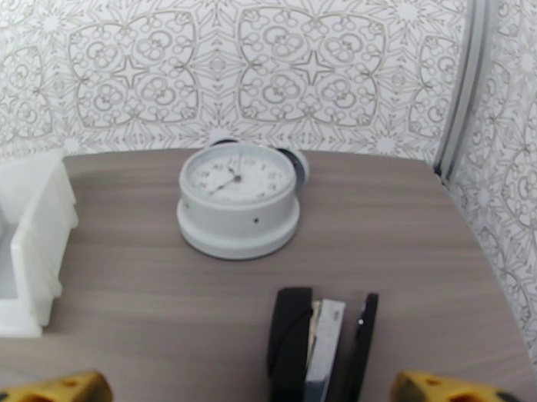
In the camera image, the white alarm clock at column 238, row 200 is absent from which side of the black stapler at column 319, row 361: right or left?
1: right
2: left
1
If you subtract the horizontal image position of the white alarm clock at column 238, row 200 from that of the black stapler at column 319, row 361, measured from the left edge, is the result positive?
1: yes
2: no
1
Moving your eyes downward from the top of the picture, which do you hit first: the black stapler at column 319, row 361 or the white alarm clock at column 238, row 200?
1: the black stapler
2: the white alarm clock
2
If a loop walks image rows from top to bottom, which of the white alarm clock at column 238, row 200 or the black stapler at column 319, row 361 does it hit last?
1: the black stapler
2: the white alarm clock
1
